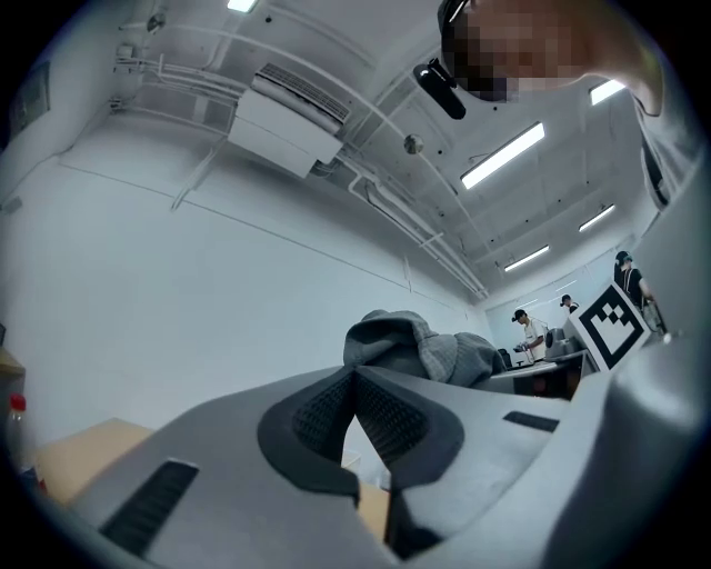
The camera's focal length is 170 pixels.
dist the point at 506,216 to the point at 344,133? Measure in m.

about 3.91 meters

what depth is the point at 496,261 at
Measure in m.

about 3.39 meters

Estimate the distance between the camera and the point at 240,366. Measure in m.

about 0.77 meters

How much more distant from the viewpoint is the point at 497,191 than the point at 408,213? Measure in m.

about 0.53 meters

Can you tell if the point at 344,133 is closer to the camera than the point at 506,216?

yes

